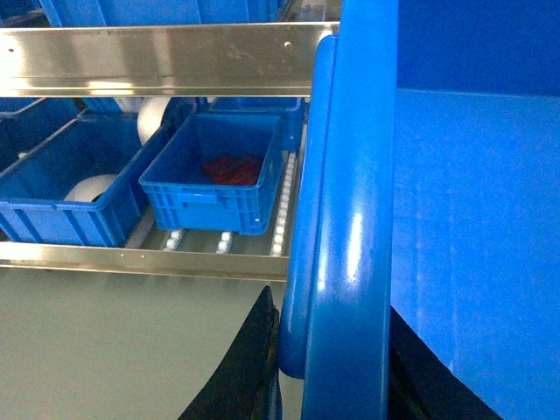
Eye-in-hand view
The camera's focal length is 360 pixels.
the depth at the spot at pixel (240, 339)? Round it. Around 8 cm.
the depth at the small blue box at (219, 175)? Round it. Around 108 cm.
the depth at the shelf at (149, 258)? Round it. Around 89 cm.
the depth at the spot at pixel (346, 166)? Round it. Around 8 cm.
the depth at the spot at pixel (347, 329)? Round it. Around 7 cm.
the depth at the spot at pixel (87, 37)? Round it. Around 48 cm.
